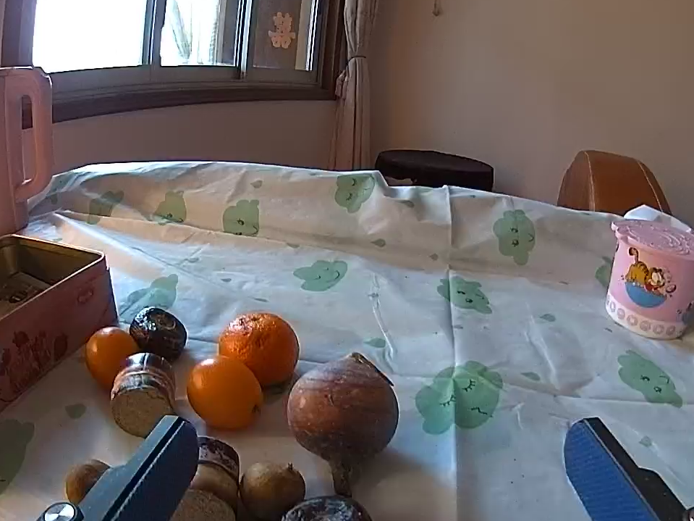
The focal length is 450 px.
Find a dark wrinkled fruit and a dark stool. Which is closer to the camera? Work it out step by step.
Dark wrinkled fruit: pixel (155, 330), depth: about 23.8 cm
Dark stool: pixel (433, 169), depth: about 202.8 cm
Comparison: 23.8 < 202.8
Closer: dark wrinkled fruit
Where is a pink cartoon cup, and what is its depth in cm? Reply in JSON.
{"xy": [662, 264], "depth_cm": 31.1}
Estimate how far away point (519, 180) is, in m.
2.375
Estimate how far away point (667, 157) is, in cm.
196.7
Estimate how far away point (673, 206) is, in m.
2.041
